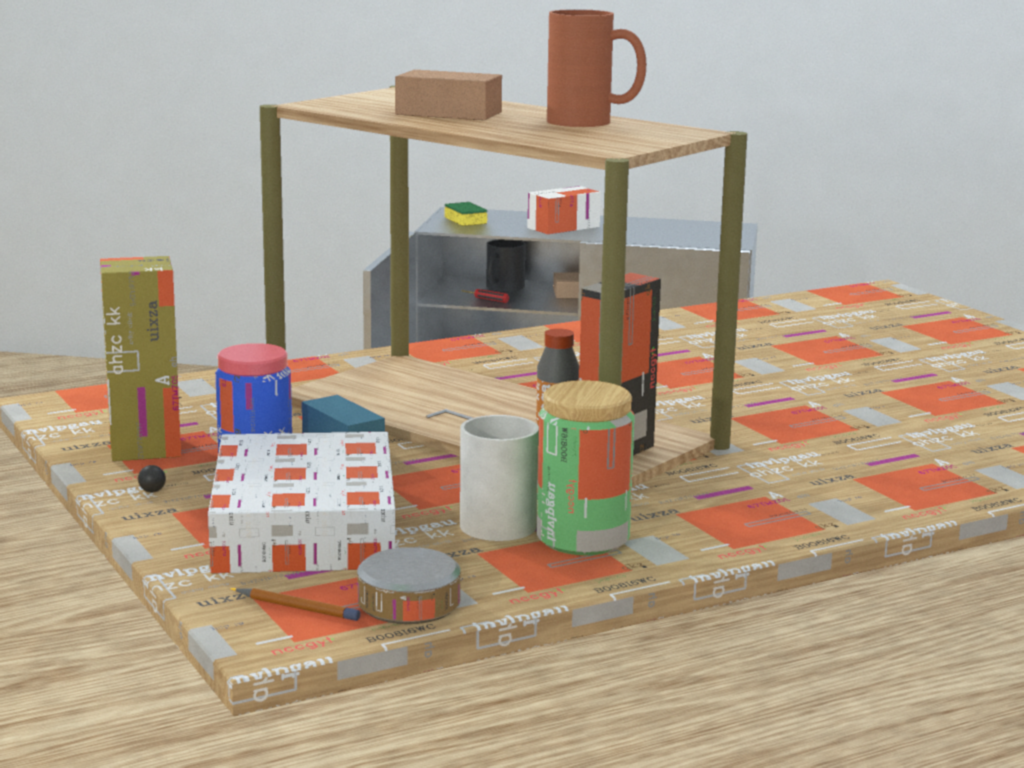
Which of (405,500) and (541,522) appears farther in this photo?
(405,500)

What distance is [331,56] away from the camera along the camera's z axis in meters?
4.72

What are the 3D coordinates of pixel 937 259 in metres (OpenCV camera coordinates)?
(1.102, -0.323, 4.595)

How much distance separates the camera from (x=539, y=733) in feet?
9.97

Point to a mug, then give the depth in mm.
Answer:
(586, 67), 1759 mm

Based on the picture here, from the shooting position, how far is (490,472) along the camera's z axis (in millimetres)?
1586

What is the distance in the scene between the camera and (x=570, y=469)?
5.081 ft

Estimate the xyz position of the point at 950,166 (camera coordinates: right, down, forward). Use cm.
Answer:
(111.7, -55.4, 451.9)

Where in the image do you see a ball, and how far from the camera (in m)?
(151,478), 1.691 m

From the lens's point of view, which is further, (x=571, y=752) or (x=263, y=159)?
(x=571, y=752)

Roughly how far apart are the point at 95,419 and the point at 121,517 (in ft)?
0.96

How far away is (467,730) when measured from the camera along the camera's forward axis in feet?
9.99

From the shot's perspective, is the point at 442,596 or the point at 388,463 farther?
the point at 388,463

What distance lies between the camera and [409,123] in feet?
5.85

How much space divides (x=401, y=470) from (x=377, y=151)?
309.2cm

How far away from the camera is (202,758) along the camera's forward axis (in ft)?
9.65

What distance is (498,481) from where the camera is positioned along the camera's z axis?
5.211 ft

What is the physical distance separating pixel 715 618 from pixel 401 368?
62.70 inches

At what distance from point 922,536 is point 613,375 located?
0.32 m
